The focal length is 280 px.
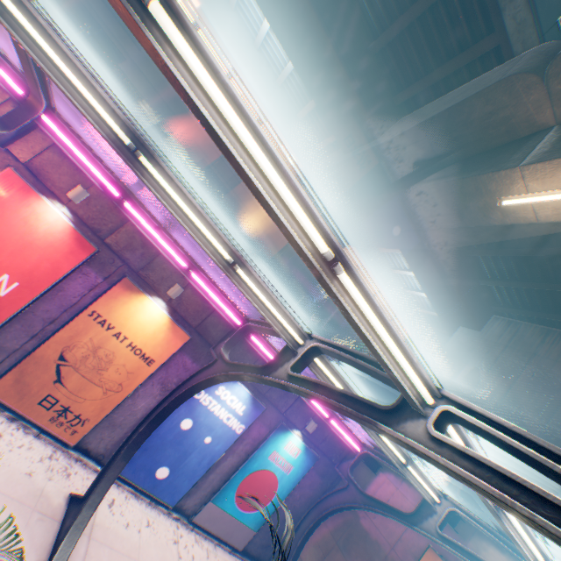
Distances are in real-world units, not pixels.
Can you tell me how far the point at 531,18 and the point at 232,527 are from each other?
18.0 meters

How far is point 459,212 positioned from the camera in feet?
25.7

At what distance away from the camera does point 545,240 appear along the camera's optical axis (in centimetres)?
1002

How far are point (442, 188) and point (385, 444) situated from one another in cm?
704

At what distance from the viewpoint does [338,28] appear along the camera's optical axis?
883 cm

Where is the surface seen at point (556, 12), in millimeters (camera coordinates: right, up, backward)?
(7294, 7086, -7422)

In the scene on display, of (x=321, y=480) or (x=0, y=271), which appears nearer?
(x=0, y=271)

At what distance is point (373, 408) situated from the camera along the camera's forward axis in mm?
3799

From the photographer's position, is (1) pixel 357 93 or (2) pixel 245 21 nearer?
(1) pixel 357 93

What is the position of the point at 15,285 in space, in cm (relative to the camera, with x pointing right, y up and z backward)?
(-664, -12, -703)

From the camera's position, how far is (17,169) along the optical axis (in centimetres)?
685

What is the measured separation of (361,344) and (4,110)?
2390 centimetres

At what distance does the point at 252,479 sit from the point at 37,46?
41.3ft

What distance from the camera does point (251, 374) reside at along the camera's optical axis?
6.13 m

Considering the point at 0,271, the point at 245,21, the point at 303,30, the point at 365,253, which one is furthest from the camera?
the point at 365,253

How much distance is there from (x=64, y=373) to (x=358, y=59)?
42.8 ft

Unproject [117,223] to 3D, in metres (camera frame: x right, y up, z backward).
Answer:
(-4.54, 1.57, -7.79)

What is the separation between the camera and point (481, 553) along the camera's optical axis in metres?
8.17

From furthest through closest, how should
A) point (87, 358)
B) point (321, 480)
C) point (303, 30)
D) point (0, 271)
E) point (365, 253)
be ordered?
point (365, 253) > point (321, 480) > point (303, 30) > point (87, 358) > point (0, 271)

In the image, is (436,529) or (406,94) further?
(406,94)

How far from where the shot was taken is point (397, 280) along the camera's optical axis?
1825 centimetres

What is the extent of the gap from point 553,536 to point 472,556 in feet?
25.7

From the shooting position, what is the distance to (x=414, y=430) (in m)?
3.26
